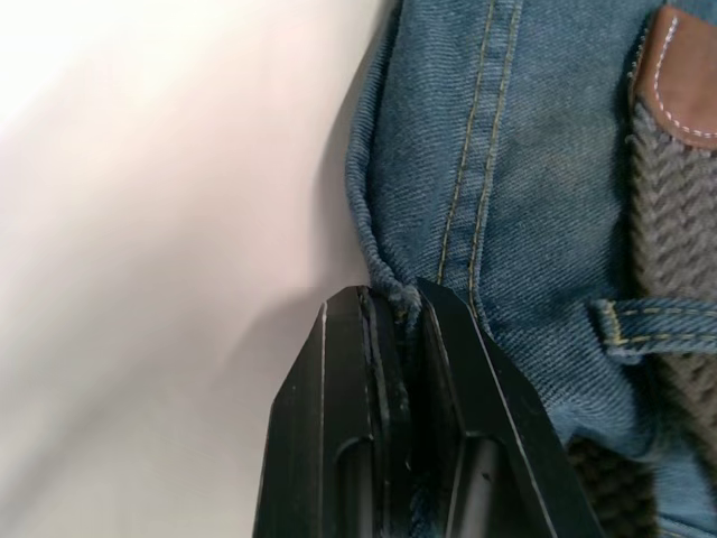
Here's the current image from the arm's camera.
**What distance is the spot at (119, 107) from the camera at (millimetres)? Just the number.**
104

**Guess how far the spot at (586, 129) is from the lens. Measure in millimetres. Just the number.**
117

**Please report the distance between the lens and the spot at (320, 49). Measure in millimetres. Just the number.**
115

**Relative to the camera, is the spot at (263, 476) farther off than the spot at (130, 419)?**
no

